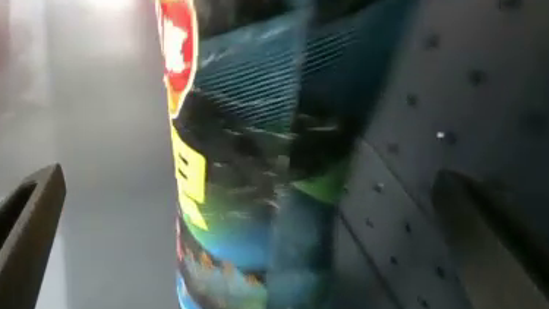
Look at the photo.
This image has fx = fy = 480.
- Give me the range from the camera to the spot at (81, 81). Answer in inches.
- 14.5 inches
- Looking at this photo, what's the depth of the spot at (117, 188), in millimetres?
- 288 millimetres
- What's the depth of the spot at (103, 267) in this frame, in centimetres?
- 24.4 centimetres
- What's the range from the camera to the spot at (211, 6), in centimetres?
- 8.1 centimetres
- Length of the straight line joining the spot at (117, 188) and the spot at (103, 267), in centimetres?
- 6.0 centimetres
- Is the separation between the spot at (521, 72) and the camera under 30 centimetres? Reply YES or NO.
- YES
